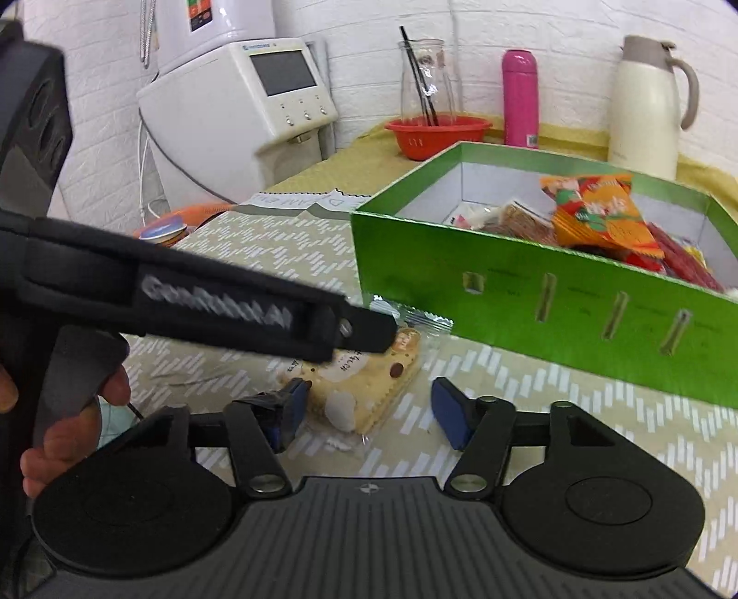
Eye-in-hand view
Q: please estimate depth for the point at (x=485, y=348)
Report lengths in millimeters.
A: 184 mm.
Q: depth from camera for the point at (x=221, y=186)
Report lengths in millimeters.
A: 664 mm.
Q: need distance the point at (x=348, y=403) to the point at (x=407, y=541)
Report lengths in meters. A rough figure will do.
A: 0.11 m.
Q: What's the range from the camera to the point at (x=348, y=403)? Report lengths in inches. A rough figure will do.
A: 6 in.
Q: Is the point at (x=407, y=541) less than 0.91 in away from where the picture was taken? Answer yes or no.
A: No.
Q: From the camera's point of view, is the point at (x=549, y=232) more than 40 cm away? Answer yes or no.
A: No.
